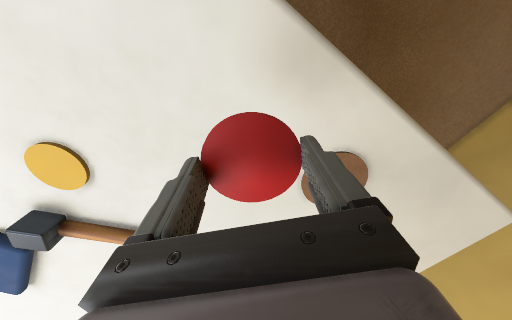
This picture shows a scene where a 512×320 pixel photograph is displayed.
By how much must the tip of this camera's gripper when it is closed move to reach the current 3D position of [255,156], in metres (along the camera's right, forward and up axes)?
(0.003, -0.013, 0.004)

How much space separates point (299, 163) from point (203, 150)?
0.07 m

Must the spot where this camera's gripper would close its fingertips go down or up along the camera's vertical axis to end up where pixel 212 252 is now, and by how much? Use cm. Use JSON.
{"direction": "down", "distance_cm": 2.8}

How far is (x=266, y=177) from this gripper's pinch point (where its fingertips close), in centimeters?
1.8

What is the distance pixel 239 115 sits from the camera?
0.428ft

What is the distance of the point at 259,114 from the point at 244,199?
0.08 metres

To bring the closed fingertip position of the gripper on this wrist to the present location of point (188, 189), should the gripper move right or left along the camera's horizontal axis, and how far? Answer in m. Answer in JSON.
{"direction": "left", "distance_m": 0.038}

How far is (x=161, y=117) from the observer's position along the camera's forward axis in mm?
284

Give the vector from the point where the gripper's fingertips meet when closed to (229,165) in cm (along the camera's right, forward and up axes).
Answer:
(-1.7, -0.9, -0.3)

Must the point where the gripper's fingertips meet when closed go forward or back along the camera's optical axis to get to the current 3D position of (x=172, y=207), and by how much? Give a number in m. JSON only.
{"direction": "back", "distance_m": 0.054}

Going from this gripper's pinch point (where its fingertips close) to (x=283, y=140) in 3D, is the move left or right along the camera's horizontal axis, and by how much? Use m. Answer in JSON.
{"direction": "right", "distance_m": 0.024}

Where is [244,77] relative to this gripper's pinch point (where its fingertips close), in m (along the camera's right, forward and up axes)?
(-0.012, 0.106, 0.114)

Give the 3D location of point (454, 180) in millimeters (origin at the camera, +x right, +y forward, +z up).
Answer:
(375, 358, -39)

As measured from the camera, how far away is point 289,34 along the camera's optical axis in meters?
0.24

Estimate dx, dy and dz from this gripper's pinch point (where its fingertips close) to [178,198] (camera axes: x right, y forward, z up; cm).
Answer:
(-4.0, -4.7, -2.0)

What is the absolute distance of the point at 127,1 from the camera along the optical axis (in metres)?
0.22

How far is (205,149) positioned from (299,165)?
0.07 meters

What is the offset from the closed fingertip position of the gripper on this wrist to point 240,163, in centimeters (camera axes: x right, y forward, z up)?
(-0.8, -1.0, -0.1)

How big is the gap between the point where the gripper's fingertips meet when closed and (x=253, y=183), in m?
0.02

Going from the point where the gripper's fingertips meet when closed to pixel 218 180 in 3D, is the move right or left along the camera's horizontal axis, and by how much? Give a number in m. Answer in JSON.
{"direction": "left", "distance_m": 0.027}
